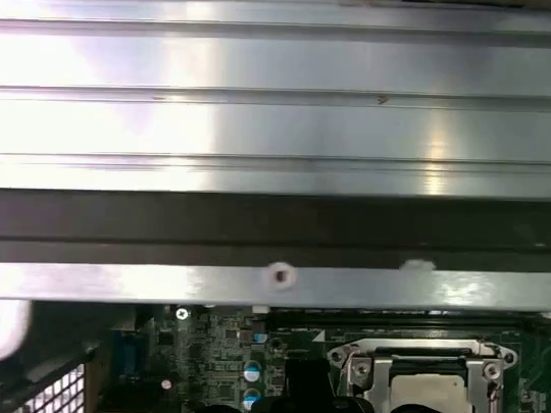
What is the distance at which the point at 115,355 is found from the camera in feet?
0.659

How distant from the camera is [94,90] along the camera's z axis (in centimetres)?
24.7

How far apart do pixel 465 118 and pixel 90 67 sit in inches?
9.06

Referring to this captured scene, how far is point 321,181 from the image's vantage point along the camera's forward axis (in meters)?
0.248

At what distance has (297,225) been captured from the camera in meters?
0.068

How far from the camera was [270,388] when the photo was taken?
0.692ft

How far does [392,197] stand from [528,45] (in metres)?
0.124

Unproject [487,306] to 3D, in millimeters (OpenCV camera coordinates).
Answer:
(36, 17, 67)

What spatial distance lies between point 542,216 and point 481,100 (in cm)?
20.9

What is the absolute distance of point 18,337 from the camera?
0.069 m

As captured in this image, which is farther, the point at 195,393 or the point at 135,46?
the point at 135,46

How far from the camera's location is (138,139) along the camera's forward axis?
0.247m

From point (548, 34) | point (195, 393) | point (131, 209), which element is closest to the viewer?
point (131, 209)

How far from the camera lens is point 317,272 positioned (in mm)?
67

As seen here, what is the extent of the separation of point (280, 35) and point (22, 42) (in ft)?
0.504

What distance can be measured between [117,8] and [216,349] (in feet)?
0.679

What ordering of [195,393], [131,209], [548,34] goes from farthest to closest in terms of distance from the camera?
[548,34] > [195,393] > [131,209]

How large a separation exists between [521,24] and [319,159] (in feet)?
0.485

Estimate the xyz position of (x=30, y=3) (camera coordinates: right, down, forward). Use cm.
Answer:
(-14.6, -12.1, 24.6)

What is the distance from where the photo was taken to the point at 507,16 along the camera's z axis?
0.806 feet

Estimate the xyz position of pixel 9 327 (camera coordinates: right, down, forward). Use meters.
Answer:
(-0.046, 0.021, 0.069)

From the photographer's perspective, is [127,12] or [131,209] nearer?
[131,209]

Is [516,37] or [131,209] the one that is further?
[516,37]
